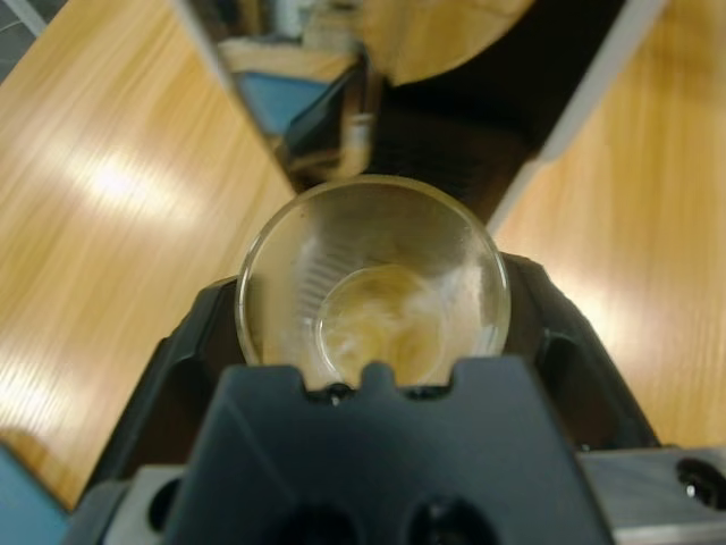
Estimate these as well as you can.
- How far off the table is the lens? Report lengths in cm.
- around 19.3cm
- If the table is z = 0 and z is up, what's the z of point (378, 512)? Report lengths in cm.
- around 14.7cm
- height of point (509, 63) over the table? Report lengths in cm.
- around 14.1cm
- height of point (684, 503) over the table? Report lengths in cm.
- around 14.1cm
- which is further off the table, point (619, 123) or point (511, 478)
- point (511, 478)
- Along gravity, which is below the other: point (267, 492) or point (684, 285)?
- point (684, 285)
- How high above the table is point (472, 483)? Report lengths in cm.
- around 14.5cm
